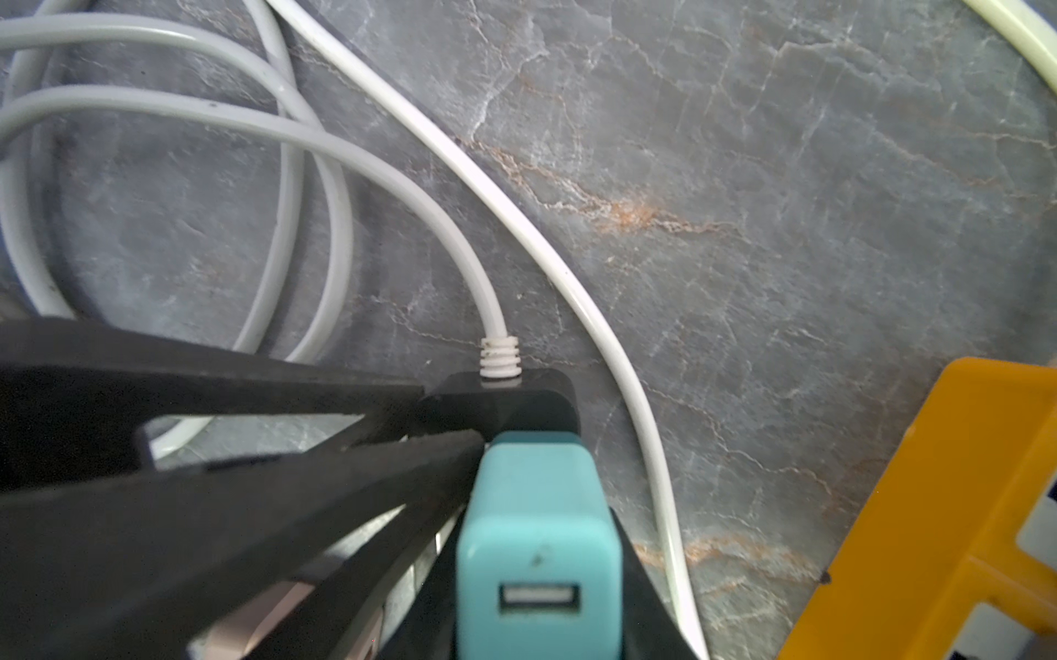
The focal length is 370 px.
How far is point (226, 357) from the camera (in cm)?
8.1
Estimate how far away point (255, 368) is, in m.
0.084
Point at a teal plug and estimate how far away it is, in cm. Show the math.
Position in the image: (537, 565)
Edge pixels: (457, 545), (620, 545)
Apparent size = 620 - 457 = 163 px
Actual size ~ 2.5 cm
Depth = focal length * actual size / apparent size = 370 * 2.5 / 163 = 5.7 cm
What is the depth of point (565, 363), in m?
0.132
